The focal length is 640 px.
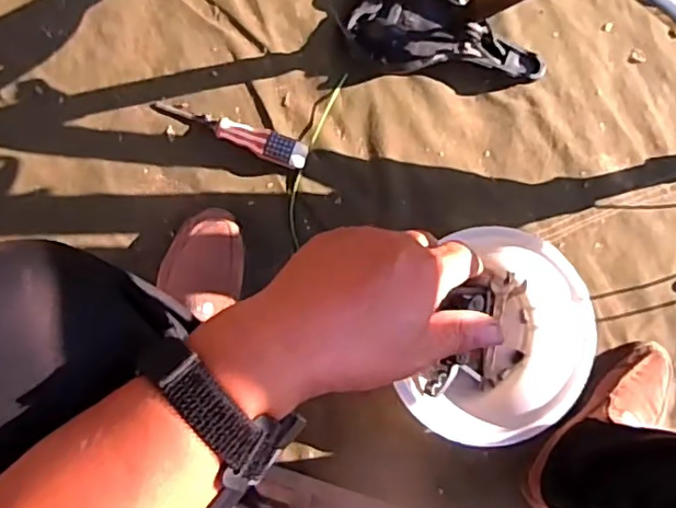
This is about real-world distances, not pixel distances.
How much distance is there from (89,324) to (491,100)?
0.642m

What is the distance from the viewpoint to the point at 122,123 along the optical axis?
76.8 centimetres

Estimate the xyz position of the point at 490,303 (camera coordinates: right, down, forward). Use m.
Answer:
(0.190, 0.062, 0.799)

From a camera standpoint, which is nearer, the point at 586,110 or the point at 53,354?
the point at 53,354

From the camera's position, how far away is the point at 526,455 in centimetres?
81.0

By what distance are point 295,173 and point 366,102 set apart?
4.99 inches

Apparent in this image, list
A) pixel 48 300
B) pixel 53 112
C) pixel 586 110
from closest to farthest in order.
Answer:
pixel 48 300 < pixel 53 112 < pixel 586 110

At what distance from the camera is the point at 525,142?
828mm

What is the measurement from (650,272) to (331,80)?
1.554 ft

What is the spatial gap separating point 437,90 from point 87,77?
0.432 meters

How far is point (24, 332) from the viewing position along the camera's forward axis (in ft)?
1.012

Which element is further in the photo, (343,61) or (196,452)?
(343,61)

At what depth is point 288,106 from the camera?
0.793 m

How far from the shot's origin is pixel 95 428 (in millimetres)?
286

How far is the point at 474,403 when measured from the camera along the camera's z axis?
0.819 meters

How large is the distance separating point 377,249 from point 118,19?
0.575 meters

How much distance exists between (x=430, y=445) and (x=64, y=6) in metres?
0.693

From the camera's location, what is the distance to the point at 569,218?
2.762 ft

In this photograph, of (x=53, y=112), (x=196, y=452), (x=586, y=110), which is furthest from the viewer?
(x=586, y=110)

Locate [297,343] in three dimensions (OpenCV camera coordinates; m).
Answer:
(-0.019, 0.042, 0.298)

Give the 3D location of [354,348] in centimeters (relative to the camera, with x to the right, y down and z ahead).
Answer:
(0.8, 4.6, 30.8)

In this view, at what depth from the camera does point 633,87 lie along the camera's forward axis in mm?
849
